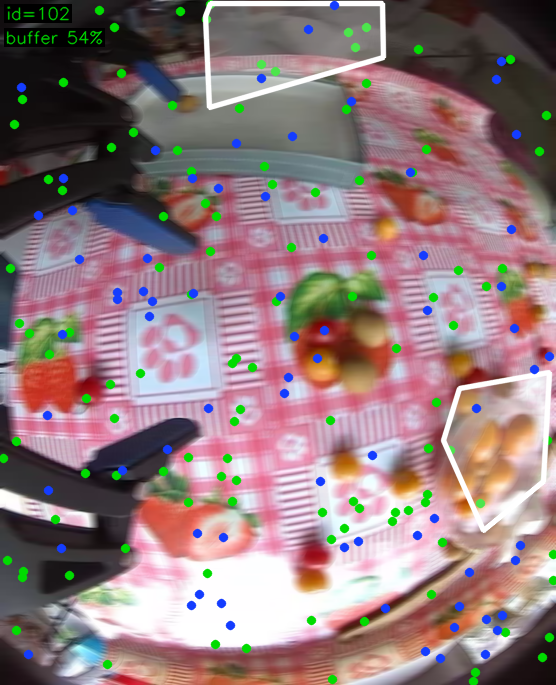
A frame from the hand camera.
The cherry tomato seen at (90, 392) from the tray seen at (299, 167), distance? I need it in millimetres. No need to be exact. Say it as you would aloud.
Two hundred forty-five millimetres.
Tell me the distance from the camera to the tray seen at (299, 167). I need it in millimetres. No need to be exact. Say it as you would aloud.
One hundred ninety-four millimetres.
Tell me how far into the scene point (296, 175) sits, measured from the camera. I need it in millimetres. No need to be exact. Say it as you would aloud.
Two hundred six millimetres.
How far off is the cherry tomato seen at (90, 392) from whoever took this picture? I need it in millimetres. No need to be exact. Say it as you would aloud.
One hundred fifty-four millimetres.
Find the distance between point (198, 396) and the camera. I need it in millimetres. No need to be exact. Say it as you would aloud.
One hundred seventy-two millimetres.
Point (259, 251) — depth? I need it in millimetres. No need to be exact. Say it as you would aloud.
One hundred ninety-eight millimetres.
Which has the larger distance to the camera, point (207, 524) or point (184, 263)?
Point (184, 263).
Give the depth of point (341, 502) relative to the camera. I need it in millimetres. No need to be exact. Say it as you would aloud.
One hundred fifty-seven millimetres.
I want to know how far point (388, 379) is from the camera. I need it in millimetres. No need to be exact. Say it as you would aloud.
One hundred seventy-eight millimetres.
